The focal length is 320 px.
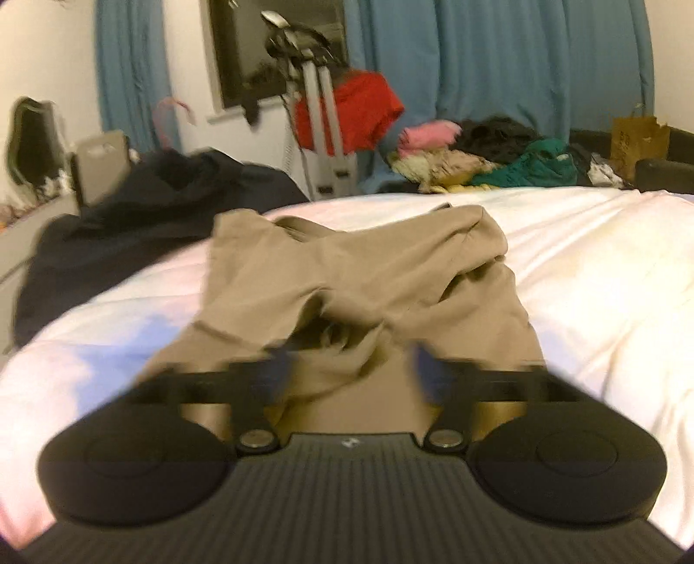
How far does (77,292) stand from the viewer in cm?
30.3

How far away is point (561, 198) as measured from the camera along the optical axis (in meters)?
0.370

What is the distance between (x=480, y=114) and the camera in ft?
3.947

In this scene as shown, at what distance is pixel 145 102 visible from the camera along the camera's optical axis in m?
1.374

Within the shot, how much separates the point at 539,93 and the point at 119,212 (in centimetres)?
155.7

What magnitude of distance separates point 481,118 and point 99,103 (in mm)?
2139

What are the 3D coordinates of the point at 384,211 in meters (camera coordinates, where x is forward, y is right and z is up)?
(0.414, 0.041, 0.075)

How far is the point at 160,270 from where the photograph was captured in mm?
346

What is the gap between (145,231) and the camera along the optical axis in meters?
0.355

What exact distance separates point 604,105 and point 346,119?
4.304 ft

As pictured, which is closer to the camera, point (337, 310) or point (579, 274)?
point (337, 310)

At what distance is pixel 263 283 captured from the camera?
0.758 feet

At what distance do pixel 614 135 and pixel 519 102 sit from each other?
1.564 ft

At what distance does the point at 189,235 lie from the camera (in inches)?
14.86

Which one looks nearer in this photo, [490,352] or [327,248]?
[490,352]

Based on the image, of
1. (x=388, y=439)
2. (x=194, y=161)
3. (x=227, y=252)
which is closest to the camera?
(x=388, y=439)

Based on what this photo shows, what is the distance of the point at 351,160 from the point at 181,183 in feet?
2.826

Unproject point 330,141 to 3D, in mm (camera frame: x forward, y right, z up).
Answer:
(1042, -76, 439)

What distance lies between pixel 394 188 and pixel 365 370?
1.032 m

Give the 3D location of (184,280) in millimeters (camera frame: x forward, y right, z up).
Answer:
(329, -190, -12)

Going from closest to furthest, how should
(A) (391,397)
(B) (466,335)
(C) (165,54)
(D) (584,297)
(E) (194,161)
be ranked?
(A) (391,397) < (B) (466,335) < (D) (584,297) < (E) (194,161) < (C) (165,54)

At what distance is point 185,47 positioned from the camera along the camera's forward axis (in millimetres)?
1297

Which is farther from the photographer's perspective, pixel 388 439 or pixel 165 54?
pixel 165 54
